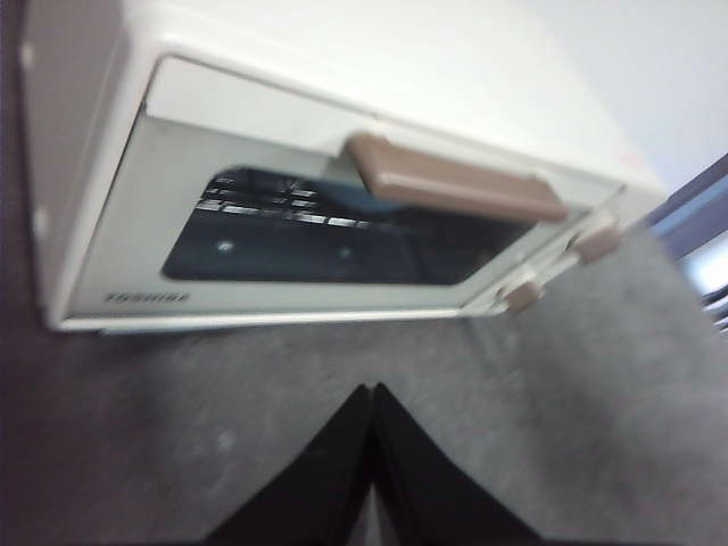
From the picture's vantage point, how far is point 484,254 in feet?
1.210

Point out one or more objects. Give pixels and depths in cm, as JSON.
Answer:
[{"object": "oven", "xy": [342, 183], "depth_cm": 23.8}]

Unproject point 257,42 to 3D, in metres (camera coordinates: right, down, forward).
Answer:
(-0.038, -0.077, 0.172)

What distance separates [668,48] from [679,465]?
799 millimetres

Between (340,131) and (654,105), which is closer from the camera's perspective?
(340,131)

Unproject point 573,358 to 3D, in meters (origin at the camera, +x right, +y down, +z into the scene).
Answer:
(0.225, 0.095, 0.580)

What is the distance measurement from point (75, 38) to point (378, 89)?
0.401 ft

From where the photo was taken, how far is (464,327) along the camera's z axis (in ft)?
1.645

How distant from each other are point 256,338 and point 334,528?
0.292m

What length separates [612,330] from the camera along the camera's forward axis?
0.674m

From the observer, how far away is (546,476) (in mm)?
445

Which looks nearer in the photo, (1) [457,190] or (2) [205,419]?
(1) [457,190]

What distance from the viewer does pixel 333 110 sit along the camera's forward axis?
0.193 metres

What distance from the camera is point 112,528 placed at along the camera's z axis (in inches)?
9.94

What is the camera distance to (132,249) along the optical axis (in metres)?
0.229

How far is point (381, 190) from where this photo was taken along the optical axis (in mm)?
199

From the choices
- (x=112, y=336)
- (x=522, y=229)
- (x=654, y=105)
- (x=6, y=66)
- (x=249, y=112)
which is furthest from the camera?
(x=654, y=105)

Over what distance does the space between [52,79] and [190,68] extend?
13.3 cm
